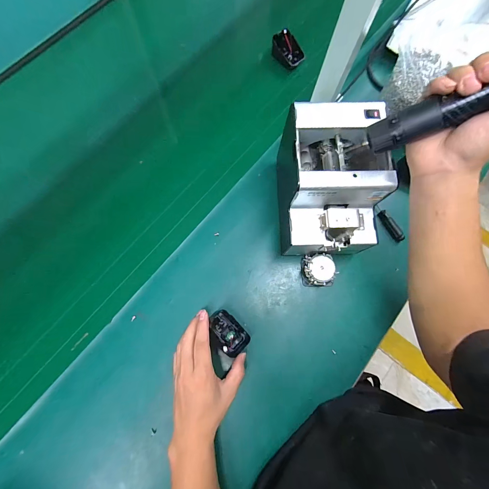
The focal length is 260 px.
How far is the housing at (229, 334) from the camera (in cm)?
40.3
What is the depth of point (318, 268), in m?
0.407
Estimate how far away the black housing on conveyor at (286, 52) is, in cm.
53.2
